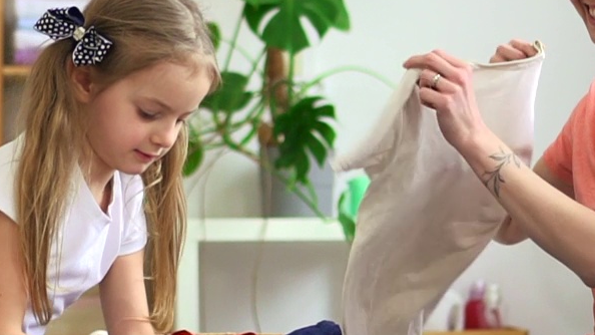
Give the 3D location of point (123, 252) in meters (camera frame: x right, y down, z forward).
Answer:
(-0.24, 0.12, 1.76)

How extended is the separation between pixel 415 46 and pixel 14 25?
1313 mm

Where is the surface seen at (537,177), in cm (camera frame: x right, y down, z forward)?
(34, 1, 181)

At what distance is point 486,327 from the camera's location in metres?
4.19

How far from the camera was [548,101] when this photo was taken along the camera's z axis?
4369 mm

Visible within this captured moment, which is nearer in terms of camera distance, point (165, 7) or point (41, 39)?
point (165, 7)

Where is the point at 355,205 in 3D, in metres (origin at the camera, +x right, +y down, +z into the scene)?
(0.18, 0.11, 3.92)

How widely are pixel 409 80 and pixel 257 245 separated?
219cm

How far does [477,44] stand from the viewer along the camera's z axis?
4.36m

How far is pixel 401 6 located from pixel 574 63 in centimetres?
63

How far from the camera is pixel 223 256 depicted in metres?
4.24

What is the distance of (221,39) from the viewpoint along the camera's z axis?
418 cm

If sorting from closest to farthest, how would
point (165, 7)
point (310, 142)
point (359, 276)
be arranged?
point (165, 7)
point (359, 276)
point (310, 142)

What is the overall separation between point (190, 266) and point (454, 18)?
1265mm

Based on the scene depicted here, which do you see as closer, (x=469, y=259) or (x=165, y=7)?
(x=165, y=7)

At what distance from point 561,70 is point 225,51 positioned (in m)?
1.14

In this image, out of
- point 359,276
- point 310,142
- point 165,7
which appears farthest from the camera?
point 310,142

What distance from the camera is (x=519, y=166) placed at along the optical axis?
1.83 metres

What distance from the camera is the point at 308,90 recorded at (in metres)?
4.27

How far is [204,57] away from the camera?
163 centimetres

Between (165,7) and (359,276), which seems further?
(359,276)

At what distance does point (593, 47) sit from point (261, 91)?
122 cm

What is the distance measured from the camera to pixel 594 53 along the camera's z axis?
440 cm
